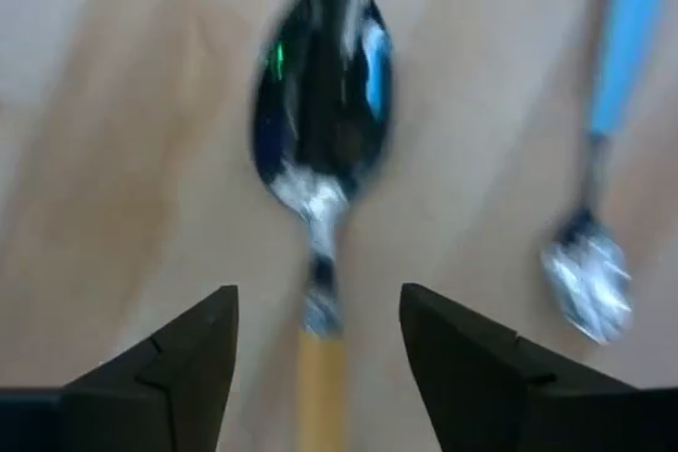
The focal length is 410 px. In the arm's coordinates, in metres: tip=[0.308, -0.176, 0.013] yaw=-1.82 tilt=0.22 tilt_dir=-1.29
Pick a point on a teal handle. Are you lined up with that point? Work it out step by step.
Teal handle: pixel (604, 123)
Spot straight below the gripper: (300, 270)
Gap right in the image ≈ 0.104 m
Gap up in the image ≈ 0.047 m
Image right, in the arm's axes = (cos(yaw), sin(yaw)) = (cos(-1.82), sin(-1.82)) = (-0.247, -0.969)
Image up, in the arm's axes = (-sin(yaw), cos(yaw)) = (0.969, -0.247)
Move = gap right × image right + gap up × image up = 0.104 × (-0.247, -0.969) + 0.047 × (0.969, -0.247) = (0.020, -0.112) m
New position = tip + move = (0.308, -0.176) + (0.020, -0.112) = (0.328, -0.288) m
Distance to move = √(0.020² + (-0.112)²) = 0.114 m
Lined up (within 0.02 m)? 0.114 ≥ 0.02, so no
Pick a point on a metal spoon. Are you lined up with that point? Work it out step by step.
Metal spoon: pixel (323, 102)
Spot straight below the gripper: (300, 270)
Gap right in the image ≈ 0.004 m
Gap up in the image ≈ 0.053 m
Image right, in the arm's axes = (cos(yaw), sin(yaw)) = (cos(-1.82), sin(-1.82)) = (-0.247, -0.969)
Image up, in the arm's axes = (-sin(yaw), cos(yaw)) = (0.969, -0.247)
Move = gap right × image right + gap up × image up = 0.004 × (-0.247, -0.969) + 0.053 × (0.969, -0.247) = (0.050, -0.017) m
New position = tip + move = (0.308, -0.176) + (0.050, -0.017) = (0.358, -0.193) m
Distance to move = √(0.050² + (-0.017)²) = 0.053 m
Lined up (within 0.02 m)? 0.053 ≥ 0.02, so no
